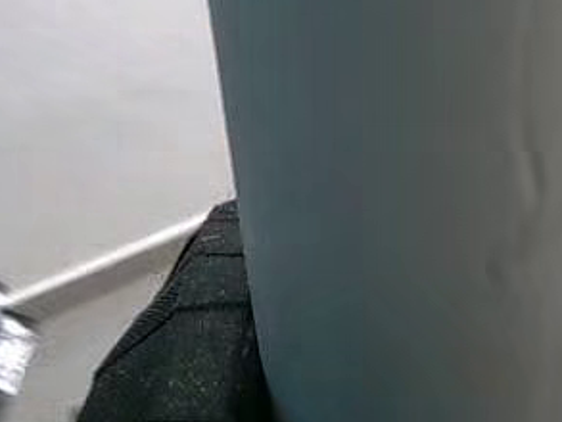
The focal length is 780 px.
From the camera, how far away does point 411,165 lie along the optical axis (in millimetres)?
53

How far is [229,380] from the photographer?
65 millimetres

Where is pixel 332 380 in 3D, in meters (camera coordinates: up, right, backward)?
(-0.013, 0.004, -0.060)

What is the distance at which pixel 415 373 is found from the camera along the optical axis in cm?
5.7

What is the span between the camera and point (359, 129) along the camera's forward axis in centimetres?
5.3

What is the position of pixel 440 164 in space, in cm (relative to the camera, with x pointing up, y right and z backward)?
(0.3, 1.1, -5.2)

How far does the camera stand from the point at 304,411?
0.064m

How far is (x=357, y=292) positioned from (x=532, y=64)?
0.020 metres

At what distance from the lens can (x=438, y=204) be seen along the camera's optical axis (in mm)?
53

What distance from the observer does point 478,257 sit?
5.3cm

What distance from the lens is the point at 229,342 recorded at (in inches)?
2.69

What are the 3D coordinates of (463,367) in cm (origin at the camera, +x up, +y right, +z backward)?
(-1.1, 1.3, -5.6)

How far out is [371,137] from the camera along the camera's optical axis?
2.10 inches

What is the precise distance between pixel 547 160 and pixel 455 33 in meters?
0.011
